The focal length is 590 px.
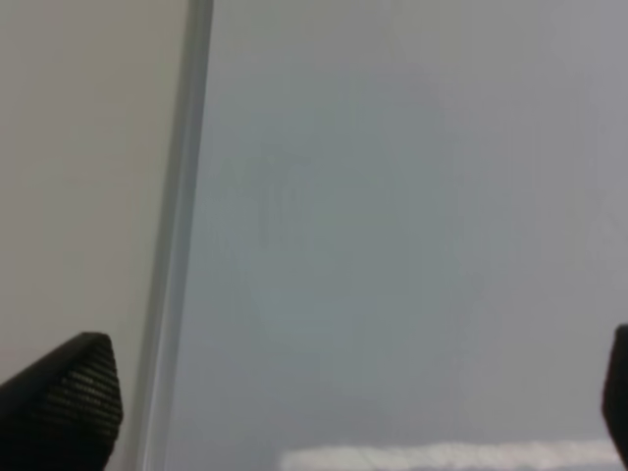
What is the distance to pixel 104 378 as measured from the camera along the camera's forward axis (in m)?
0.12

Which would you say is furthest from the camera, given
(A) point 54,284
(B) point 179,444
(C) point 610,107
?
(C) point 610,107

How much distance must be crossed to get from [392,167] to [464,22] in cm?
15.6

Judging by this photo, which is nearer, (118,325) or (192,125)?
(118,325)

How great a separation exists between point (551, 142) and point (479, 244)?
0.335ft

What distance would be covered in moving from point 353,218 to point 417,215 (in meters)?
0.04

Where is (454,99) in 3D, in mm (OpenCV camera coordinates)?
(103, -106, 454)

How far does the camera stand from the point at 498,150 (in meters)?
0.43

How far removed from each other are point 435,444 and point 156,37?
376mm

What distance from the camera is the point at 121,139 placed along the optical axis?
443mm

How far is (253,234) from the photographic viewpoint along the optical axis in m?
0.41

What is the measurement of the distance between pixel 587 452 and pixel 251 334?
0.20 metres

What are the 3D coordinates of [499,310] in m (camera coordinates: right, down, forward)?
(0.113, 0.045, 0.376)

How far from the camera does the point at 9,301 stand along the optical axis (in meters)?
0.37

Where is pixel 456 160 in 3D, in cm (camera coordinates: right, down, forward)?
(9.9, -5.7, 43.0)

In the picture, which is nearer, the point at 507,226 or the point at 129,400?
the point at 129,400

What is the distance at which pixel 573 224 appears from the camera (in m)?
0.41

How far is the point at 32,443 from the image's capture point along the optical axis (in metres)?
0.10

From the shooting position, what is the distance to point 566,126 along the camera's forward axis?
44.2 centimetres

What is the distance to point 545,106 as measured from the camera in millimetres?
450

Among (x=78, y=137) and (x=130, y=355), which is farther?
(x=78, y=137)

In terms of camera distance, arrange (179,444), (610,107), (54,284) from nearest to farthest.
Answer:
(179,444) → (54,284) → (610,107)

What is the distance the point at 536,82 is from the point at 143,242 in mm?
315
